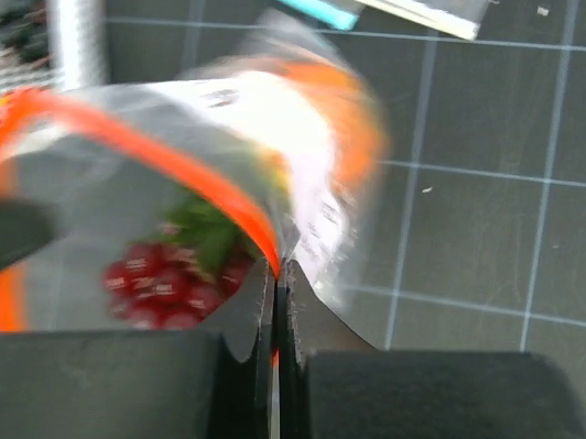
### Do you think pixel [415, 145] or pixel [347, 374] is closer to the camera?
pixel [347, 374]

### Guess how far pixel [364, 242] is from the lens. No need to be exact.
369 mm

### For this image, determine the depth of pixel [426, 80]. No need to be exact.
362 mm

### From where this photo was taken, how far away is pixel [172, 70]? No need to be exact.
397 mm

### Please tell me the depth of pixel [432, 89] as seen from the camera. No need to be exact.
361 mm

